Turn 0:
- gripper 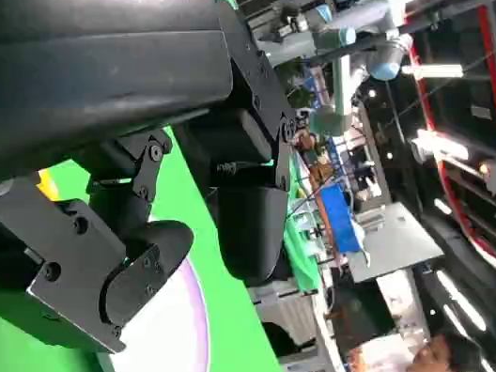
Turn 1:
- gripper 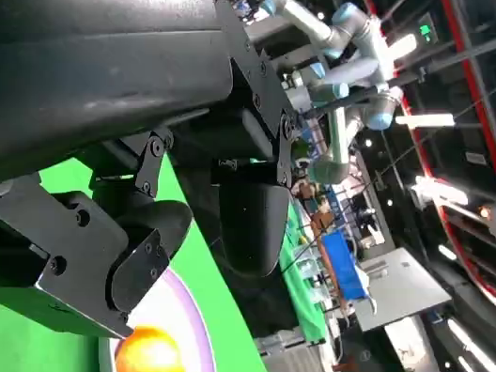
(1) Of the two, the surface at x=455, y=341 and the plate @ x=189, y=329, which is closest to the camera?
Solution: the plate @ x=189, y=329
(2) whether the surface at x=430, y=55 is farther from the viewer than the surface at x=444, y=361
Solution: no
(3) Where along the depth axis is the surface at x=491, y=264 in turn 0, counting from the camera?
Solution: 5.09 m
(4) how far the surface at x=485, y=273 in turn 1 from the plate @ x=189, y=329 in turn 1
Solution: 6.09 m
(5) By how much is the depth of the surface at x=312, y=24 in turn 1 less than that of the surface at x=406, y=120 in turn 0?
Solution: 3.79 m
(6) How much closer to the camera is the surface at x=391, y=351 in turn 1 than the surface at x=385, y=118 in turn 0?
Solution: 4.13 m
